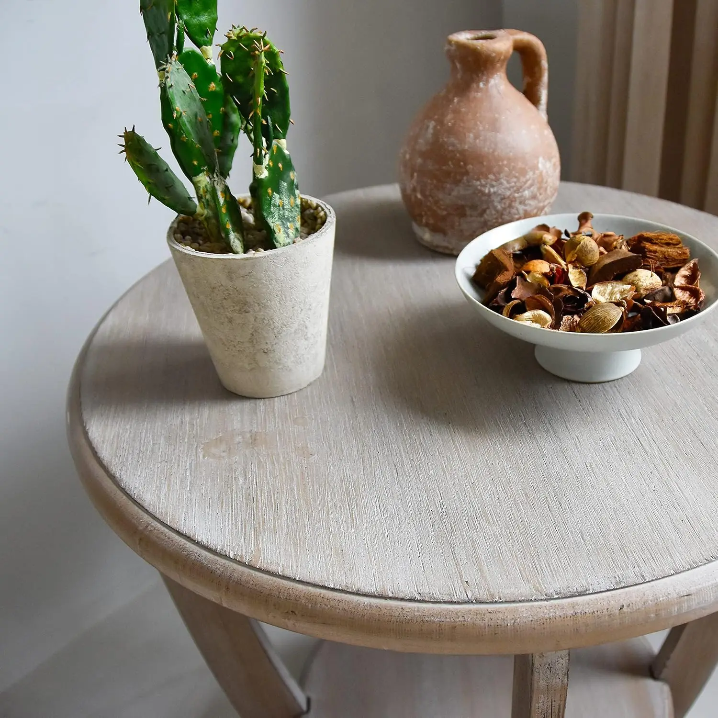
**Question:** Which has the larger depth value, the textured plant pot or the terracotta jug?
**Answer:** The terracotta jug

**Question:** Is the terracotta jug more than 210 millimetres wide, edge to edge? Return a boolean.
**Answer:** False

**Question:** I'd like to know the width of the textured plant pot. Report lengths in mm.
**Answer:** 106 millimetres

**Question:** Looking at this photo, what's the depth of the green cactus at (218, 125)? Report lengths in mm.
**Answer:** 753 millimetres

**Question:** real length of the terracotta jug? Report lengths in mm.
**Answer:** 209 millimetres

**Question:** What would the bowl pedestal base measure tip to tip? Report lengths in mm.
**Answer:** 76 millimetres

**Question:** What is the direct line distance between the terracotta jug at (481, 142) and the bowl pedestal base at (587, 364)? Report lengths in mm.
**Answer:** 246 millimetres

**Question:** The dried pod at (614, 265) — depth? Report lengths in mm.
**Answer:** 823 millimetres

